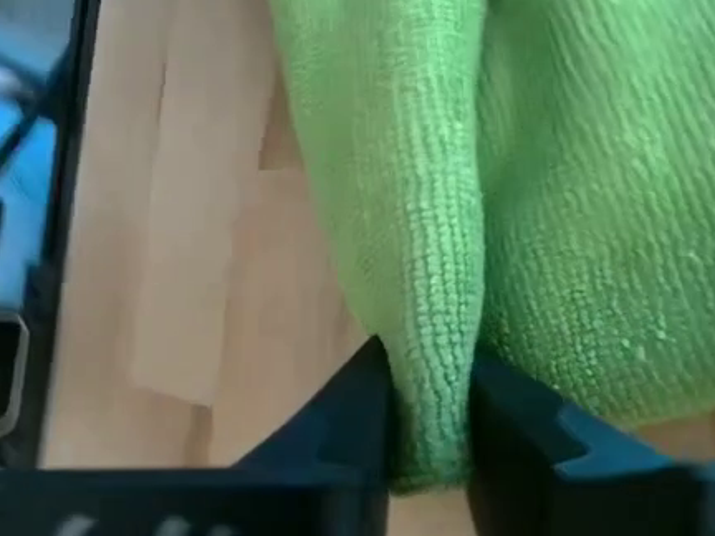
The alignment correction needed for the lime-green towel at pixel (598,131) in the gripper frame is 2.9cm to the right and 4.5cm up.
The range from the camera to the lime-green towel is 9.3cm.
